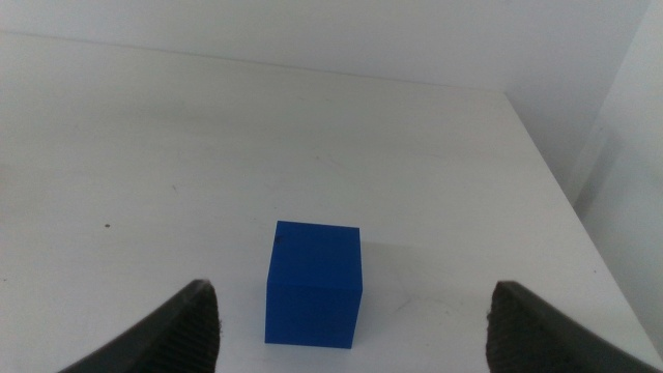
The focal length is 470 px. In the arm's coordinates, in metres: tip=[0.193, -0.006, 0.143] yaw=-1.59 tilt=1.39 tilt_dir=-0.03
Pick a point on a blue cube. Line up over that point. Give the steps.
Blue cube: pixel (314, 279)
Where the gripper would land: below the picture
Offset right in the picture ≈ -0.008 m
Offset up in the picture ≈ 0.097 m
Picture right, in the arm's axes = (cos(yaw), sin(yaw)) = (cos(-1.59), sin(-1.59)) = (-0.019, -1.000)
Picture up, in the arm's axes = (-sin(yaw), cos(yaw)) = (1.000, -0.019)
Move = offset right * picture right + offset up * picture up = -0.008 * (-0.019, -1.000) + 0.097 * (1.000, -0.019) = (0.097, 0.006) m
New position = tip + move = (0.193, -0.006) + (0.097, 0.006) = (0.290, 0.000) m
Length of the move = sqrt(0.097^2 + 0.006^2) = 0.097 m
Lined up already (within 0.02 m)? 0.097 >= 0.02, so no
